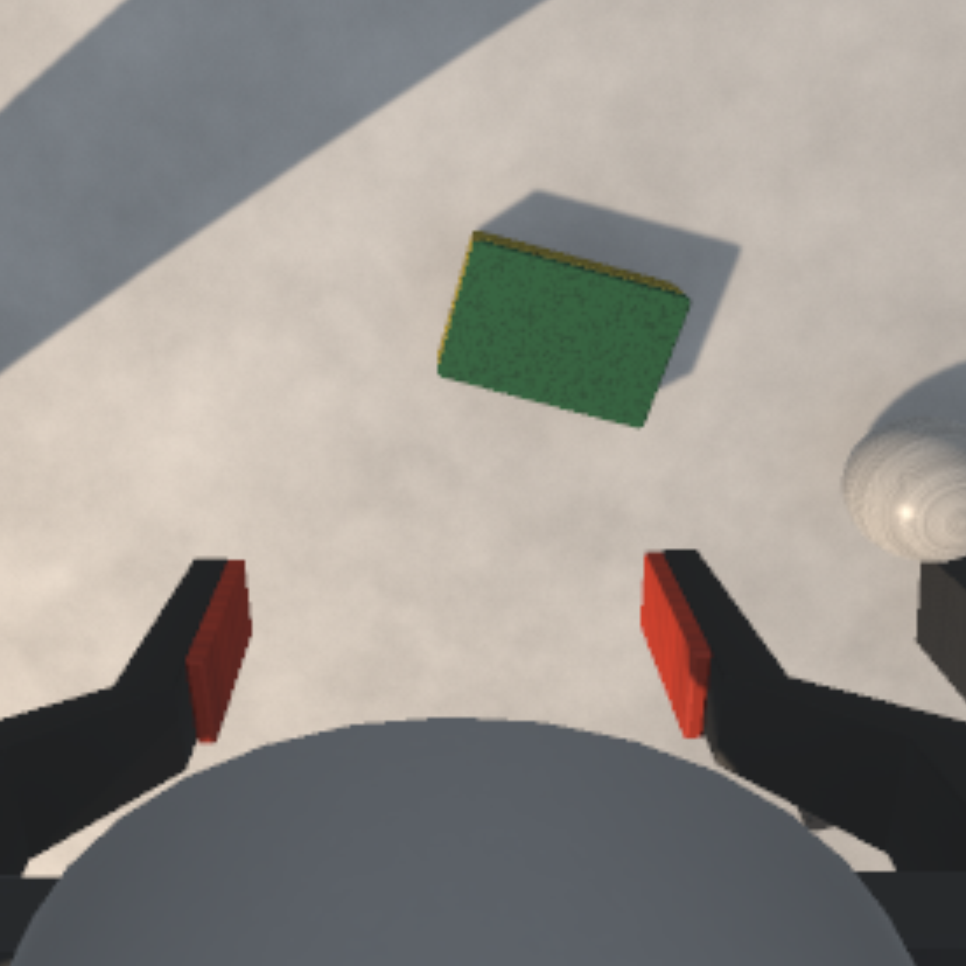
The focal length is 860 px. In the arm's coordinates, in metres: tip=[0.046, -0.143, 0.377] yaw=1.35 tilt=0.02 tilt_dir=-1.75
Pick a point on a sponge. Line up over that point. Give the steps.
Sponge: at (561, 330)
Where the gripper would land: (449, 233)
Gap right in the picture ≈ 0.049 m
Gap up in the picture ≈ -0.038 m
Picture right, in the arm's axes = (cos(yaw), sin(yaw)) = (cos(1.35), sin(1.35)) = (0.219, 0.976)
Picture up, in the arm's axes = (-sin(yaw), cos(yaw)) = (-0.976, 0.219)
Move = gap right * picture right + gap up * picture up = 0.049 * (0.219, 0.976) + (-0.038) * (-0.976, 0.219) = (0.048, 0.040) m
Goal = tip + move = (0.046, -0.143) + (0.048, 0.040) = (0.094, -0.103) m
Distance to move = sqrt(0.048^2 + 0.040^2) = 0.062 m
Lined up before the move (within 0.02 m)? 0.062 >= 0.02, so no
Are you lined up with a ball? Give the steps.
Ball: at (925, 488)
Where the gripper would land: (449, 233)
Gap right in the picture ≈ 0.200 m
Gap up in the picture ≈ -0.104 m
Picture right, in the arm's axes = (cos(yaw), sin(yaw)) = (cos(1.35), sin(1.35)) = (0.219, 0.976)
Picture up, in the arm's axes = (-sin(yaw), cos(yaw)) = (-0.976, 0.219)
Move = gap right * picture right + gap up * picture up = 0.200 * (0.219, 0.976) + (-0.104) * (-0.976, 0.219) = (0.145, 0.172) m
Goal = tip + move = (0.046, -0.143) + (0.145, 0.172) = (0.191, 0.029) m
Distance to move = sqrt(0.145^2 + 0.172^2) = 0.225 m
Lined up (within 0.02 m)? 0.225 >= 0.02, so no
